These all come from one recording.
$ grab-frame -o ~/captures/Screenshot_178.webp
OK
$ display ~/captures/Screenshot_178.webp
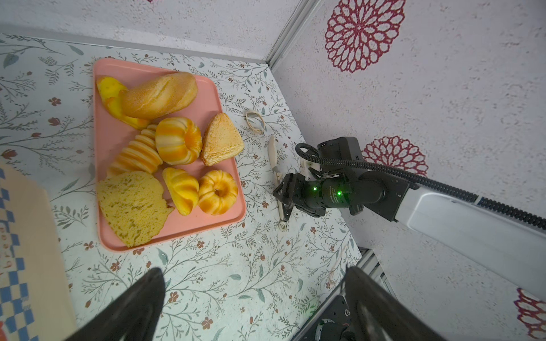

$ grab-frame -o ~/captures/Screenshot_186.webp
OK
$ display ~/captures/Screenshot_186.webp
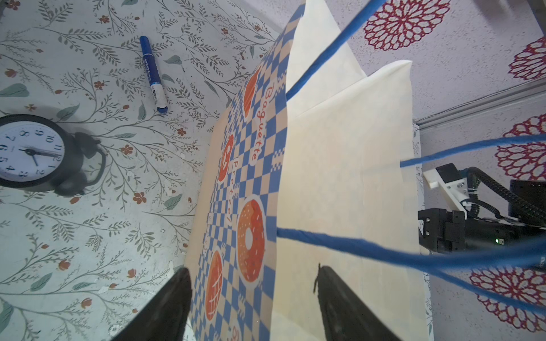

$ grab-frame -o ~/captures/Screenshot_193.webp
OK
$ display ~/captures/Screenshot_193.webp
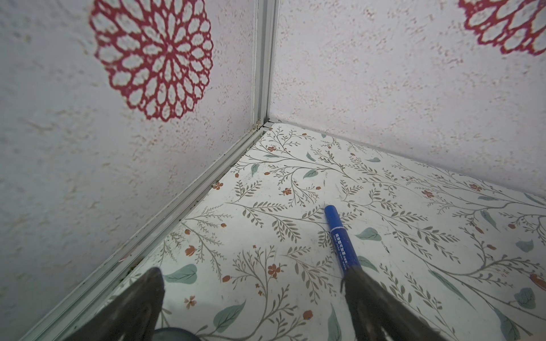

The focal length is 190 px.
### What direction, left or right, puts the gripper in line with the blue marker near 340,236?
From what I can see, right.

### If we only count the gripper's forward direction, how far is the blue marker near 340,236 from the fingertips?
About 4 inches, forward only.

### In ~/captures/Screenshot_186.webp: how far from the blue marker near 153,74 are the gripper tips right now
14 inches.

